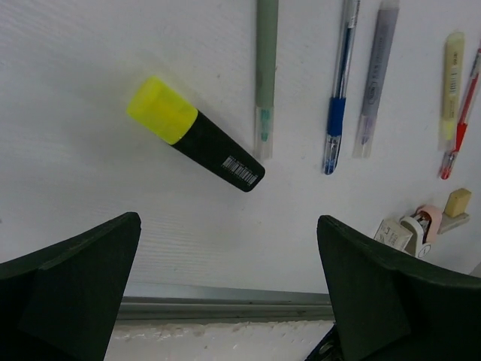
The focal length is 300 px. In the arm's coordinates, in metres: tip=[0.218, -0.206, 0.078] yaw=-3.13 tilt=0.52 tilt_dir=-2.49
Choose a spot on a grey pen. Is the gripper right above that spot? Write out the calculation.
Grey pen: at (264, 71)
Going straight down, the gripper lands at: (189, 162)
Gap right in the image ~ 0.050 m
Gap up in the image ~ 0.056 m
Image right, in the arm's axes = (cos(yaw), sin(yaw)) = (cos(-3.13), sin(-3.13)) = (-1.000, -0.012)
Image up, in the arm's axes = (-sin(yaw), cos(yaw)) = (0.012, -1.000)
Move = gap right * image right + gap up * image up = 0.050 * (-1.000, -0.012) + 0.056 * (0.012, -1.000) = (-0.049, -0.057) m
Target = tip + move = (0.218, -0.206) + (-0.049, -0.057) = (0.169, -0.263) m
Length of the move = sqrt((-0.049)**2 + (-0.057)**2) = 0.075 m
Lined up (within 0.02 m)? 0.075 >= 0.02, so no
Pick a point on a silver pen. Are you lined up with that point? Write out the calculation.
Silver pen: at (374, 82)
Going straight down, the gripper lands at: (189, 162)
Gap right in the image ~ 0.143 m
Gap up in the image ~ 0.041 m
Image right, in the arm's axes = (cos(yaw), sin(yaw)) = (cos(-3.13), sin(-3.13)) = (-1.000, -0.012)
Image up, in the arm's axes = (-sin(yaw), cos(yaw)) = (0.012, -1.000)
Move = gap right * image right + gap up * image up = 0.143 * (-1.000, -0.012) + 0.041 * (0.012, -1.000) = (-0.143, -0.043) m
Target = tip + move = (0.218, -0.206) + (-0.143, -0.043) = (0.075, -0.249) m
Length of the move = sqrt((-0.143)**2 + (-0.043)**2) = 0.149 m
Lined up (within 0.02 m)? 0.149 >= 0.02, so no
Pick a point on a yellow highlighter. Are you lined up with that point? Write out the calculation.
Yellow highlighter: at (193, 134)
Going straight down, the gripper lands at: (189, 162)
Gap right in the image ~ -0.001 m
Gap up in the image ~ 0.027 m
Image right, in the arm's axes = (cos(yaw), sin(yaw)) = (cos(-3.13), sin(-3.13)) = (-1.000, -0.012)
Image up, in the arm's axes = (-sin(yaw), cos(yaw)) = (0.012, -1.000)
Move = gap right * image right + gap up * image up = -0.001 * (-1.000, -0.012) + 0.027 * (0.012, -1.000) = (0.001, -0.027) m
Target = tip + move = (0.218, -0.206) + (0.001, -0.027) = (0.219, -0.233) m
Length of the move = sqrt(0.001**2 + (-0.027)**2) = 0.027 m
Lined up (within 0.02 m)? 0.027 >= 0.02, so no
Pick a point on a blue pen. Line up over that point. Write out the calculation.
Blue pen: at (339, 90)
Going straight down, the gripper lands at: (189, 162)
Gap right in the image ~ 0.113 m
Gap up in the image ~ 0.038 m
Image right, in the arm's axes = (cos(yaw), sin(yaw)) = (cos(-3.13), sin(-3.13)) = (-1.000, -0.012)
Image up, in the arm's axes = (-sin(yaw), cos(yaw)) = (0.012, -1.000)
Move = gap right * image right + gap up * image up = 0.113 * (-1.000, -0.012) + 0.038 * (0.012, -1.000) = (-0.113, -0.039) m
Target = tip + move = (0.218, -0.206) + (-0.113, -0.039) = (0.105, -0.245) m
Length of the move = sqrt((-0.113)**2 + (-0.039)**2) = 0.120 m
Lined up already (within 0.02 m)? 0.120 >= 0.02, so no
